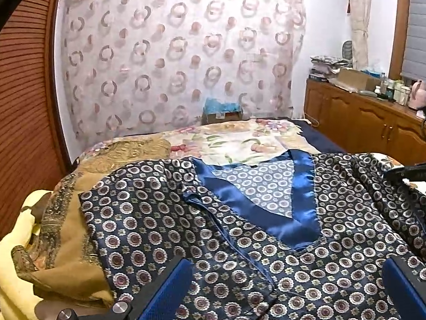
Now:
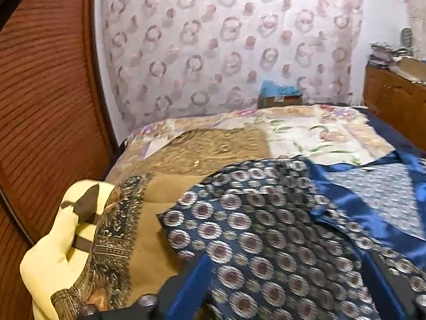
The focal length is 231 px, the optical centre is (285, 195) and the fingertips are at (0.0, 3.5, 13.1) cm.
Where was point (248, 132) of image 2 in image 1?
[156, 142]
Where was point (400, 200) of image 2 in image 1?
[276, 188]
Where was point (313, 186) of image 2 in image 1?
[197, 179]
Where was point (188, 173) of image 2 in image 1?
[105, 172]
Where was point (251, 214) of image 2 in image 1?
[132, 192]
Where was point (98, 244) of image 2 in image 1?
[44, 219]
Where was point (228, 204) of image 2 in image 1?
[119, 186]
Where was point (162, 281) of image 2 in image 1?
[77, 237]
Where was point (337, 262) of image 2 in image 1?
[201, 232]
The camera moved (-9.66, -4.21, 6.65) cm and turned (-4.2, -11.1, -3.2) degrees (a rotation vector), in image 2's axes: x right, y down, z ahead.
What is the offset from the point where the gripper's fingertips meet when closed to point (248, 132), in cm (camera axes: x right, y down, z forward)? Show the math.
Same point in image 1: (156, 142)
Lens distortion: too large to triangulate
Depth ≈ 30.2 cm
Right of the camera ≈ -5.0 cm
Down from the camera ≈ -8.5 cm
From the fingertips = (right, down, depth) − fingertips = (-5.0, -8.5, 30.2) − (0.0, 3.5, 13.1) = (-5.0, -12.0, 17.1) cm
Between the fingers? no
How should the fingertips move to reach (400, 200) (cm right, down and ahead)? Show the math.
Same point in image 1: (276, 188)
Lens distortion: too large to triangulate
Depth ≈ 27.7 cm
Right of the camera ≈ 15.1 cm
Down from the camera ≈ 0.6 cm
From the fingertips = (right, down, depth) − fingertips = (15.1, 0.6, 27.7) − (0.0, 3.5, 13.1) = (15.1, -2.9, 14.6) cm
Between the fingers? no
